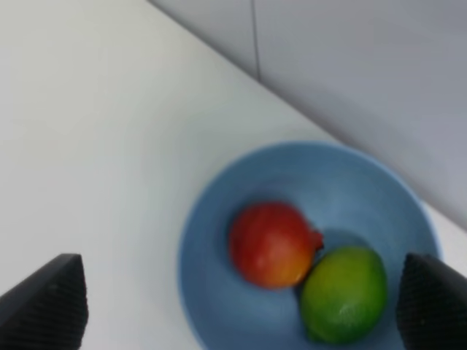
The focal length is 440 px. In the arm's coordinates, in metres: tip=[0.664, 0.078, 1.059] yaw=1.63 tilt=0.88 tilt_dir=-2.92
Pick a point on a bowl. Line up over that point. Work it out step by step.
Bowl: pixel (219, 240)
Where the gripper would land: below the image
Offset right in the image ≈ -0.060 m
Offset up in the image ≈ 0.106 m
Image right, in the arm's axes = (cos(yaw), sin(yaw)) = (cos(1.63), sin(1.63)) = (-0.059, 0.998)
Image up, in the arm's axes = (-sin(yaw), cos(yaw)) = (-0.998, -0.059)
Move = offset right · image right + offset up · image up = -0.060 · (-0.059, 0.998) + 0.106 · (-0.998, -0.059) = (-0.102, -0.066) m
Goal = tip + move = (0.664, 0.078) + (-0.102, -0.066) = (0.562, 0.012) m
Length of the move = √((-0.102)² + (-0.066)²) = 0.121 m
Lined up before moving (within 0.02 m)? 0.121 ≥ 0.02, so no
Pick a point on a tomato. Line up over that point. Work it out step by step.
Tomato: pixel (271, 244)
Where the gripper would land: below the image
Offset right in the image ≈ -0.009 m
Offset up in the image ≈ 0.090 m
Image right, in the arm's axes = (cos(yaw), sin(yaw)) = (cos(1.63), sin(1.63)) = (-0.059, 0.998)
Image up, in the arm's axes = (-sin(yaw), cos(yaw)) = (-0.998, -0.059)
Move = offset right · image right + offset up · image up = -0.009 · (-0.059, 0.998) + 0.090 · (-0.998, -0.059) = (-0.089, -0.014) m
Goal = tip + move = (0.664, 0.078) + (-0.089, -0.014) = (0.575, 0.064) m
Length of the move = √((-0.089)² + (-0.014)²) = 0.090 m
Lined up before moving (within 0.02 m)? 0.090 ≥ 0.02, so no
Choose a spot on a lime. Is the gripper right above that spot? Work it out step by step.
Lime: pixel (342, 293)
Where the gripper would land: below the image
Offset right in the image ≈ 0.045 m
Offset up in the image ≈ 0.048 m
Image right, in the arm's axes = (cos(yaw), sin(yaw)) = (cos(1.63), sin(1.63)) = (-0.059, 0.998)
Image up, in the arm's axes = (-sin(yaw), cos(yaw)) = (-0.998, -0.059)
Move = offset right · image right + offset up · image up = 0.045 · (-0.059, 0.998) + 0.048 · (-0.998, -0.059) = (-0.051, 0.042) m
Goal = tip + move = (0.664, 0.078) + (-0.051, 0.042) = (0.613, 0.120) m
Length of the move = √((-0.051)² + 0.042²) = 0.066 m
Lined up (within 0.02 m)? 0.066 ≥ 0.02, so no
